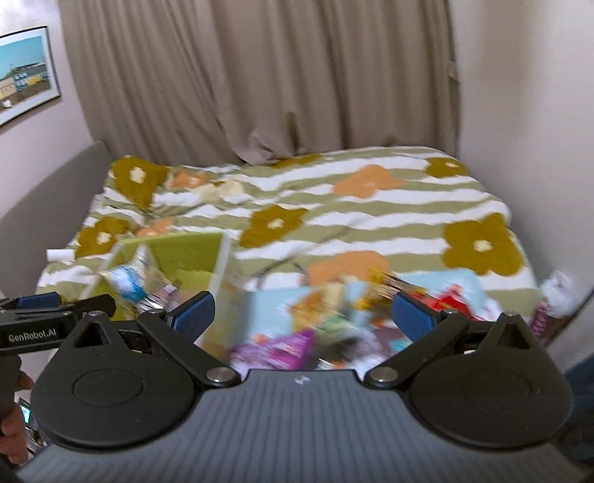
- Taking depth into account, what's the distance between point (371, 58) and point (348, 147)?
- 51.2 centimeters
- Can you measure point (404, 137) to point (192, 112)?
- 115.2 centimeters
- Looking at this photo, what's the depth of point (404, 137)?
- 134.8 centimeters
- What's the 3D distance point (122, 66) to point (140, 82)?
- 17.0 centimeters
